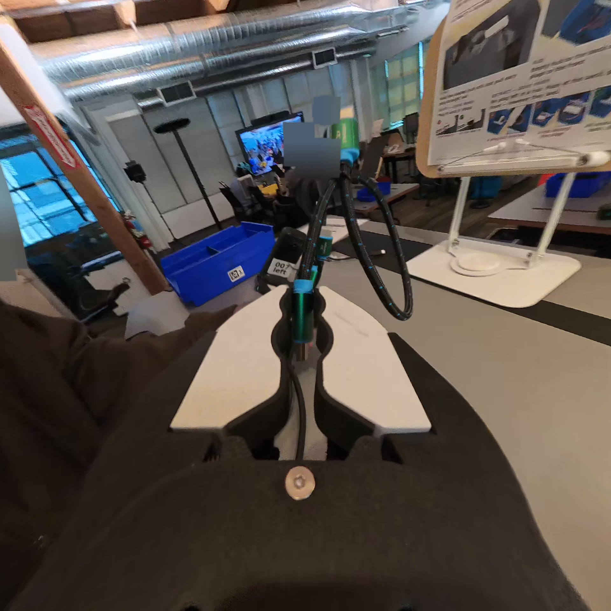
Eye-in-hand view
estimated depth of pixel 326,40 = 188 in
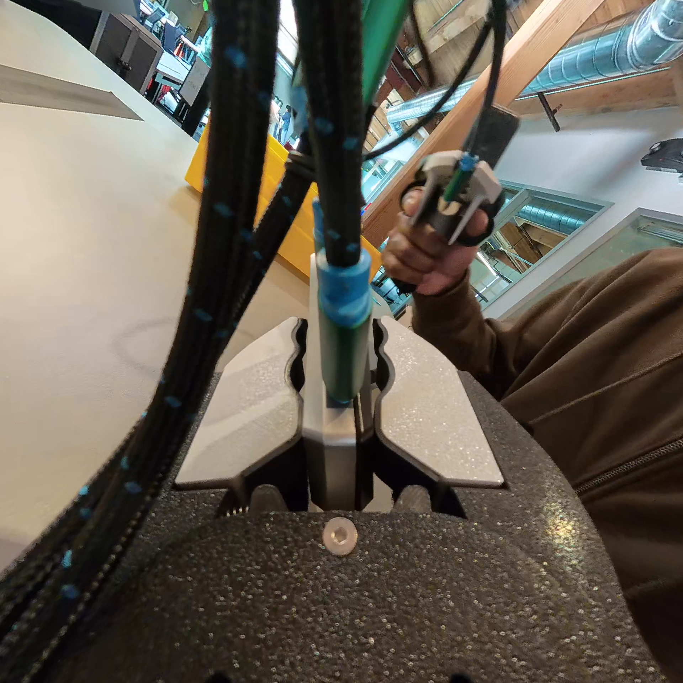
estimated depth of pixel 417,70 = 185 in
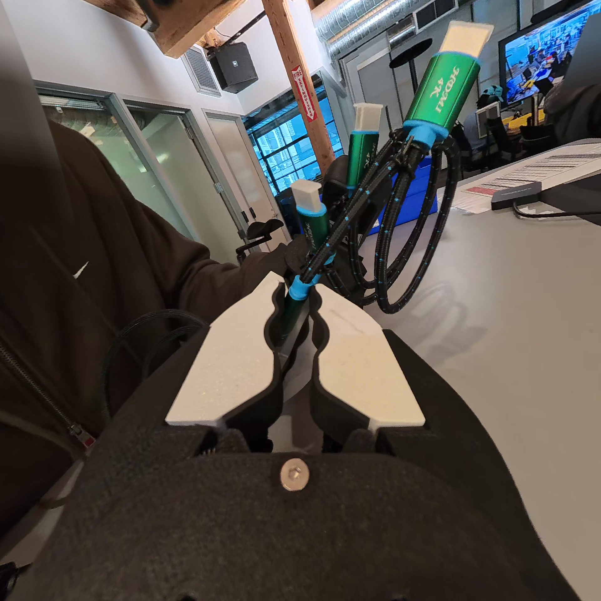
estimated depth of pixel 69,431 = 11 in
